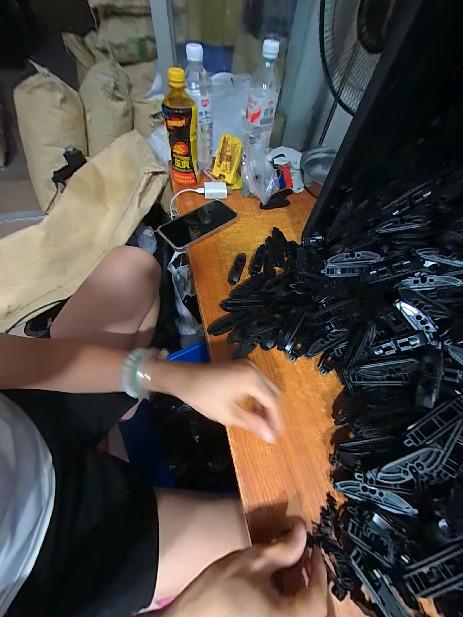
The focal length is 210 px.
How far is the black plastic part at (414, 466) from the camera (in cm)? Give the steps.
Edges: (376, 477), (442, 456)
True size ≈ 7.2 cm
Size in pixels = √((442 − 376)² + (477 − 456)²) = 69 px
Distance from the camera = focal length × true size / size in pixels = 210 × 7.2 / 69 = 21.9 cm
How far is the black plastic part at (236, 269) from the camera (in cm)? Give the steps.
Edges: (242, 253), (231, 285)
True size ≈ 6.6 cm
Size in pixels = √((242 − 231)² + (285 − 253)²) = 34 px
Distance from the camera = focal length × true size / size in pixels = 210 × 6.6 / 34 = 40.8 cm
